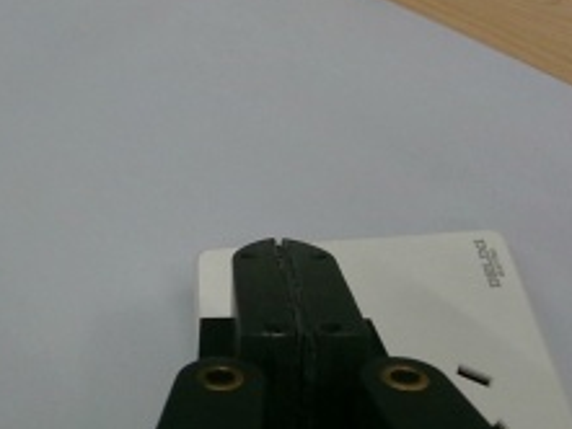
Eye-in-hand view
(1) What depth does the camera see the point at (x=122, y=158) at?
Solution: 20.5 cm
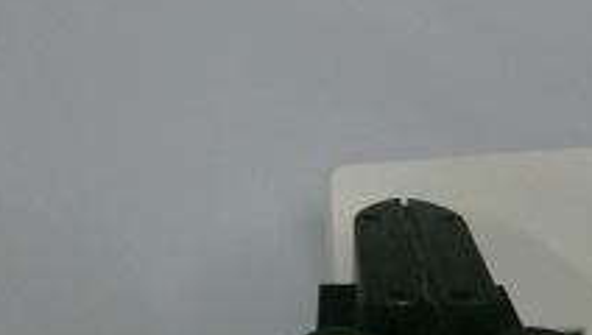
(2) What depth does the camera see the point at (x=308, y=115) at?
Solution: 17.2 cm
